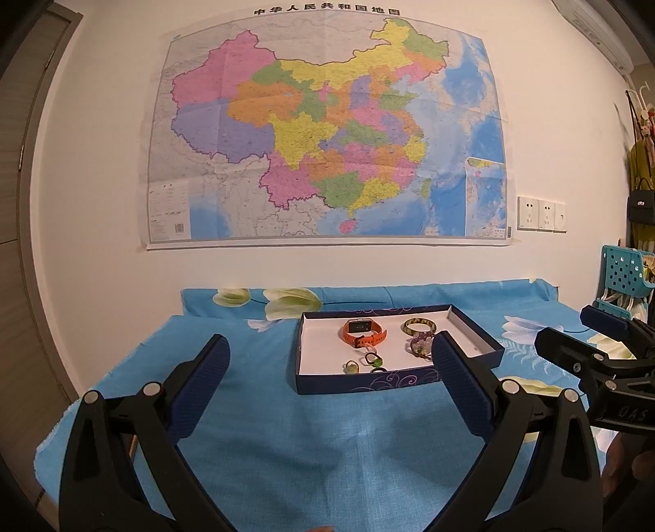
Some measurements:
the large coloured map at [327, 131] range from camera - 47 cm
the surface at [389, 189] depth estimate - 50 cm
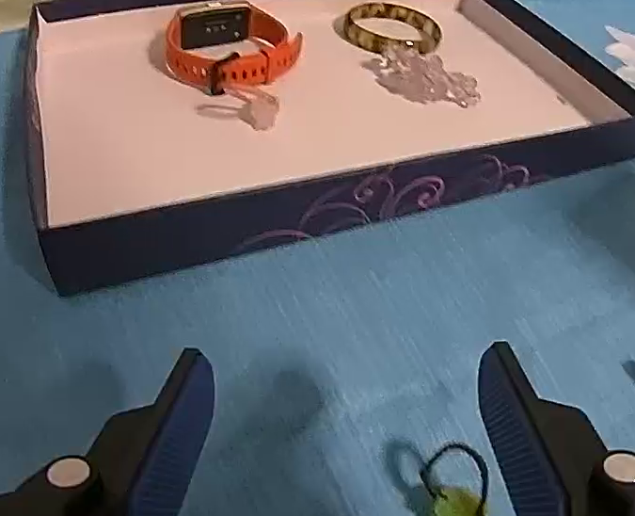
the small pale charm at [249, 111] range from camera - 26 cm
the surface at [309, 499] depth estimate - 15 cm
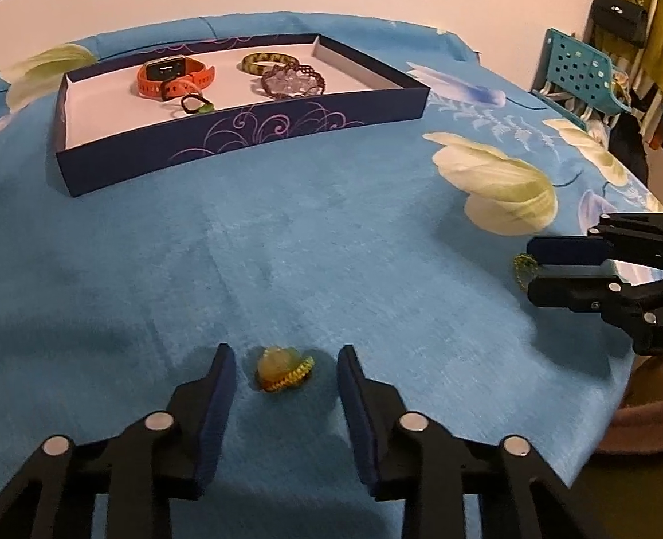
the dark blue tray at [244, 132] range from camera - 21 cm
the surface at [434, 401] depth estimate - 13 cm
